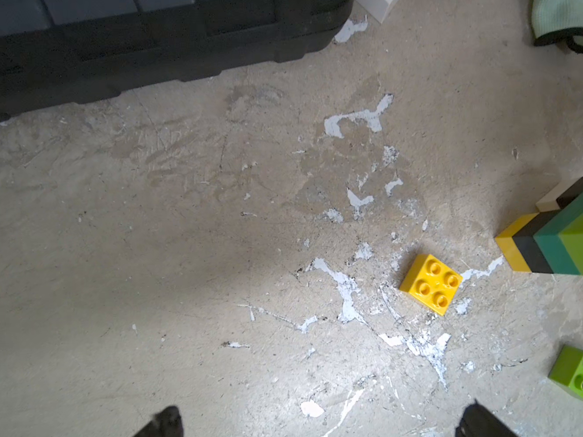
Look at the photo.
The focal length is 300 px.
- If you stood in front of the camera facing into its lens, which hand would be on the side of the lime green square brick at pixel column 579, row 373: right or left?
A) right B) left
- B
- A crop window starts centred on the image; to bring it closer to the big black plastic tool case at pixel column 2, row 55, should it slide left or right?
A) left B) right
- A
